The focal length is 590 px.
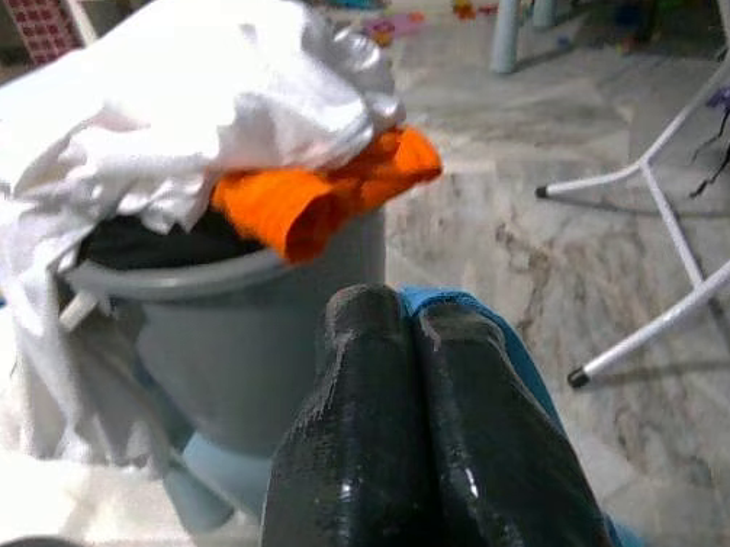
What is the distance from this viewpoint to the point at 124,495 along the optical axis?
942 millimetres

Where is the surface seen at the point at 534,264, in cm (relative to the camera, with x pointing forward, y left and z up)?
(125.6, -35.7, 1.8)

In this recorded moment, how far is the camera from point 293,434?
65 mm

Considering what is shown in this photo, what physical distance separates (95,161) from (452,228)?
1089mm

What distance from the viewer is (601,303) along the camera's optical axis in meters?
1.15

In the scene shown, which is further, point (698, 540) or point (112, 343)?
point (698, 540)

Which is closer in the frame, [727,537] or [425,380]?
[425,380]

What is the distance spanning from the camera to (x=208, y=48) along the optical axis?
0.40 metres

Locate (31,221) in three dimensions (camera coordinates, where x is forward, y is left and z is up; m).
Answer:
(0.373, 0.209, 0.033)

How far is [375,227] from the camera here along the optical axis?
0.50 m

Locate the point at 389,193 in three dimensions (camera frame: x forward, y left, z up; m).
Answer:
(0.435, -0.018, 0.058)

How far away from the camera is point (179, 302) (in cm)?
41.0

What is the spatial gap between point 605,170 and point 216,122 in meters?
1.34

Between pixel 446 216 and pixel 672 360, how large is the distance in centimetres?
59.0

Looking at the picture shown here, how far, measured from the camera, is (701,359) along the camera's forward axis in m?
1.02

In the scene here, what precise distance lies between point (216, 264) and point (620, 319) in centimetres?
92.7

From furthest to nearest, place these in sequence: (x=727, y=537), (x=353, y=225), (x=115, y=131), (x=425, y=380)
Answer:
(x=727, y=537)
(x=353, y=225)
(x=115, y=131)
(x=425, y=380)

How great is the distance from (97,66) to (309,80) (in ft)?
0.46

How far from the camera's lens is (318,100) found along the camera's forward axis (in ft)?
1.34

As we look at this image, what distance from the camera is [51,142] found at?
1.148ft

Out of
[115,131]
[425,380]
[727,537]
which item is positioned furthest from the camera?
[727,537]

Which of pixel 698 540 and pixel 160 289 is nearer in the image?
pixel 160 289

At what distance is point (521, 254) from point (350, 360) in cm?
126.3
